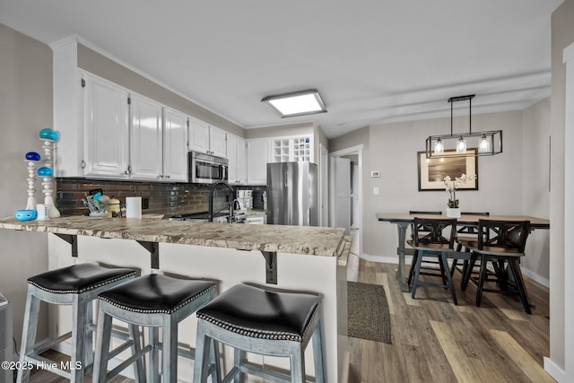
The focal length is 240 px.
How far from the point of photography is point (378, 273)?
3639 millimetres

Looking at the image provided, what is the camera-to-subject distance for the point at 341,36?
184 cm

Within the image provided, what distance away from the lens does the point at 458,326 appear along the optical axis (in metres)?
2.19

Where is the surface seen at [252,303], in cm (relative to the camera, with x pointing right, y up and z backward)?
(-14, -47, -100)

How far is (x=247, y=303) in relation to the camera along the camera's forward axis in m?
1.00

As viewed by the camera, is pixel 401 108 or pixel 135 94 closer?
pixel 135 94

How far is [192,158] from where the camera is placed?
2975 mm

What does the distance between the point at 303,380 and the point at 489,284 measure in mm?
3542

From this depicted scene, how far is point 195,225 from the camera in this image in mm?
1312

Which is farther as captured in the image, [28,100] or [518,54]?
[518,54]

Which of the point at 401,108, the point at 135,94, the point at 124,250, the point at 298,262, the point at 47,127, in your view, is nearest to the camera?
the point at 298,262

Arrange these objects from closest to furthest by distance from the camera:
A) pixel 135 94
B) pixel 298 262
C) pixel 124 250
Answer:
pixel 298 262, pixel 124 250, pixel 135 94

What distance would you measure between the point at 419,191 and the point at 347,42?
2.96m

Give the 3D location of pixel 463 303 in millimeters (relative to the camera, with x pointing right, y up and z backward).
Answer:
(1919, -1220, -2625)

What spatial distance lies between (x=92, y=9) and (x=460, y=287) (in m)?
4.43

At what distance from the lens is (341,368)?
1261mm

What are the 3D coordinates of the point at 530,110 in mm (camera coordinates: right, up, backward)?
(3475, 1152, -3441)

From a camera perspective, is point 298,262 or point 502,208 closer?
point 298,262

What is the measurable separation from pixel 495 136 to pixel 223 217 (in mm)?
4154

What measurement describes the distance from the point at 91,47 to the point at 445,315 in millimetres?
3966

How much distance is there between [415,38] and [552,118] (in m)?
1.08

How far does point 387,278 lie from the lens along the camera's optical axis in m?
3.41

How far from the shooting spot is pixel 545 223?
2518 millimetres
